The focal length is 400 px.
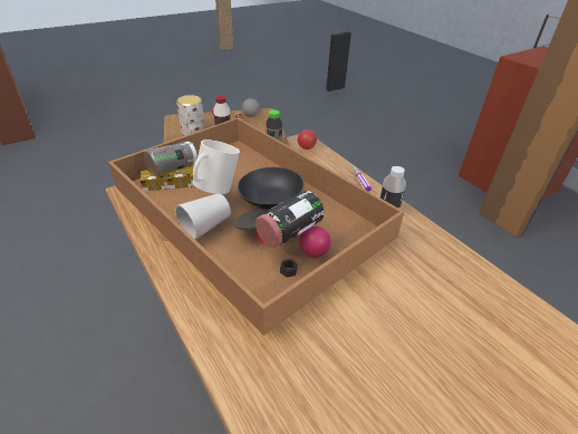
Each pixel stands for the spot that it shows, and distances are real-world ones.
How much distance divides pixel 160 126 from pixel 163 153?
180.3 centimetres

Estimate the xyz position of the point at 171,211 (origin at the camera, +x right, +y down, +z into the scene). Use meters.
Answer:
(-0.284, -0.014, 0.974)

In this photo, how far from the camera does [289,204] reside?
31.71 inches

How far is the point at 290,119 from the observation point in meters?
2.80

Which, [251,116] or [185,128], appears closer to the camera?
[185,128]

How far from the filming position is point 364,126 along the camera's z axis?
108.63 inches

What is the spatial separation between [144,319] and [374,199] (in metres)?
1.01

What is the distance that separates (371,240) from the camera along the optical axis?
83.5 cm

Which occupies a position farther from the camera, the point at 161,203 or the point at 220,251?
the point at 161,203

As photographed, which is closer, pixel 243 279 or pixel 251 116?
pixel 243 279

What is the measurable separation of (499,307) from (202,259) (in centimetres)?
58.3

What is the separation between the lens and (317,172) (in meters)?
1.04

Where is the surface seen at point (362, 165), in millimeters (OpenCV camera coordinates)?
(426, -301, 2366)

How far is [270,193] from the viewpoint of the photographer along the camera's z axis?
1007 mm

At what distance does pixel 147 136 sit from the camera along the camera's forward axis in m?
2.56

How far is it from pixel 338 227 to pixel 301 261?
0.480ft

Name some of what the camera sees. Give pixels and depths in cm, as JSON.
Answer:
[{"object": "mug", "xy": [214, 166], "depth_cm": 89.3}, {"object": "can", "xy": [190, 114], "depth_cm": 121.6}, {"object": "bowl", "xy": [270, 186], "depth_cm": 102.7}, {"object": "ball", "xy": [315, 242], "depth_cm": 82.4}]

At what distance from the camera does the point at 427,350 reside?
0.70m
